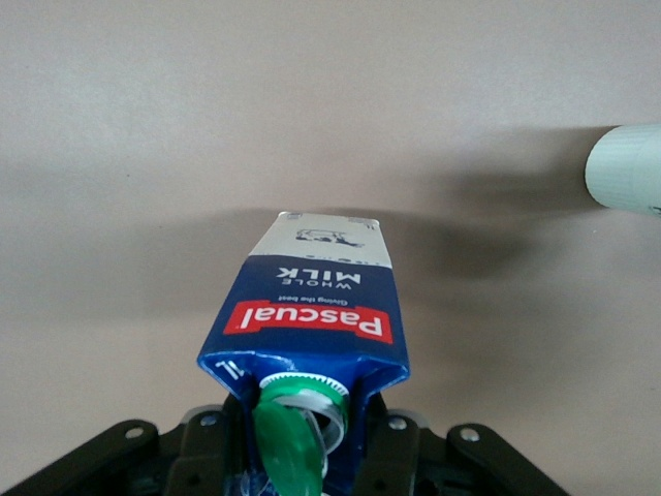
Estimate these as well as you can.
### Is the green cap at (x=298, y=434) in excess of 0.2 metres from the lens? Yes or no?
No

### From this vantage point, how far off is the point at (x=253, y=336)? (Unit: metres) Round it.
0.13 metres

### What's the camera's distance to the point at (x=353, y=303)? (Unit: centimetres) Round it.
15 centimetres

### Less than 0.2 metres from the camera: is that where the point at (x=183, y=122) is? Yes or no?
No

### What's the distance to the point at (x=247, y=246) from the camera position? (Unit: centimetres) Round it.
38 centimetres

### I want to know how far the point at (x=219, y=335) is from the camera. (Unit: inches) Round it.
5 inches

